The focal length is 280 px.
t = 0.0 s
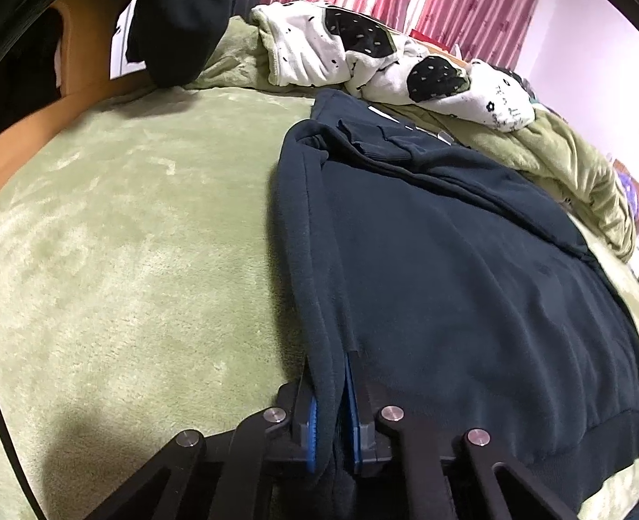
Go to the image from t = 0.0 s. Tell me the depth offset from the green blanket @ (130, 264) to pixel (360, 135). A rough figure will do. 17 centimeters
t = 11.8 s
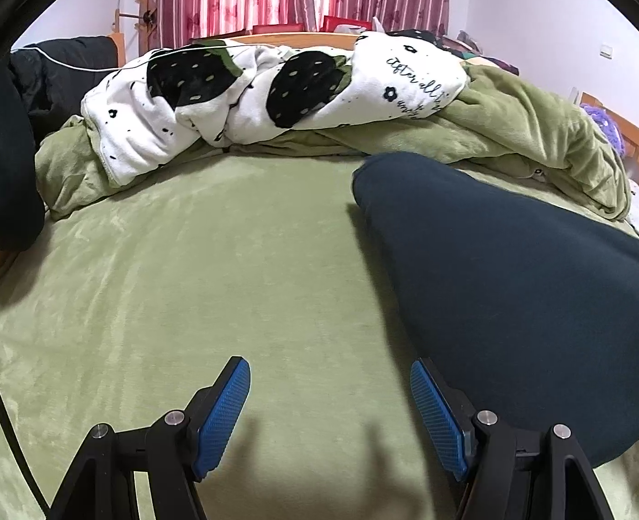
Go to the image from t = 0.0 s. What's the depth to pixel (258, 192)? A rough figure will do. 20 centimeters
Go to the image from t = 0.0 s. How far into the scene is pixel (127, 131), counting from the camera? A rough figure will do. 26 centimeters
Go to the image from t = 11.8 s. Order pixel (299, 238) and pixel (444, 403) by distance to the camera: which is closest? pixel (444, 403)
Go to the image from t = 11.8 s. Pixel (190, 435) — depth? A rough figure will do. 6 centimeters
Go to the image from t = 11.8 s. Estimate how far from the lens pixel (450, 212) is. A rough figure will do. 20 centimeters
